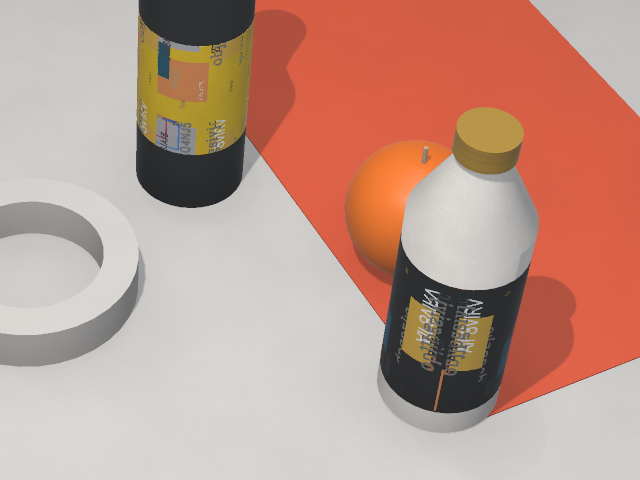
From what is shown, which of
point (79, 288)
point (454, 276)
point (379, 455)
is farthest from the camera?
point (79, 288)

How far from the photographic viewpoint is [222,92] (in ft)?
3.048

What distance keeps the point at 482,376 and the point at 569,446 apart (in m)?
0.064

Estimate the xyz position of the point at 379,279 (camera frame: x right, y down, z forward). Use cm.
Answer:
(3.2, 2.1, 95.6)

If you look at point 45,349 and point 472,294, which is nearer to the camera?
point 472,294

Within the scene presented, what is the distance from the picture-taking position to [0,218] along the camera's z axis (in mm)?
944

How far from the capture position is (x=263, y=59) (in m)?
1.076

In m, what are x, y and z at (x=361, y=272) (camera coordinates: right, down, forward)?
(0.022, 0.017, 0.959)

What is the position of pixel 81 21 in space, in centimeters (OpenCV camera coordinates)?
(-14.6, -13.3, 108.8)

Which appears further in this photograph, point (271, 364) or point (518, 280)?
point (271, 364)

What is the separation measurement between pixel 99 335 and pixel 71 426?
54 millimetres

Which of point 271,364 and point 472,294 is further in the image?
point 271,364

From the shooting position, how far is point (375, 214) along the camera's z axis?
3.006 ft

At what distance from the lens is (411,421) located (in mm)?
886

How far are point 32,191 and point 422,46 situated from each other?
27.9cm

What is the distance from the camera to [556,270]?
0.972 meters

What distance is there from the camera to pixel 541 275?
0.969m

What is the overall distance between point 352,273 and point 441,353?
0.125m

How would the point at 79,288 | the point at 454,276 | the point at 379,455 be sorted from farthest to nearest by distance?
the point at 79,288 > the point at 379,455 > the point at 454,276

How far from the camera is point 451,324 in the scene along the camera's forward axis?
83.0cm

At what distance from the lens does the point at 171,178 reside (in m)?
0.969

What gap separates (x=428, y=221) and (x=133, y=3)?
0.369 metres
